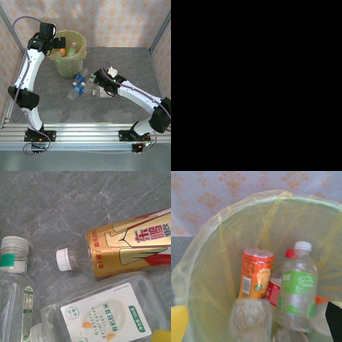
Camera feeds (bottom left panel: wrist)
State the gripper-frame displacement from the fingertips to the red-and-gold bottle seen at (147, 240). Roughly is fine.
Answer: The red-and-gold bottle seen at (147, 240) is 9 cm right, 2 cm up and 11 cm forward.
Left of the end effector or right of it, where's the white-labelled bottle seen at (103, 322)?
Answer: Easy: right.
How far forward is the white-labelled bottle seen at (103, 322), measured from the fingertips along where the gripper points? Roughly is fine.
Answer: Something like 8 cm.
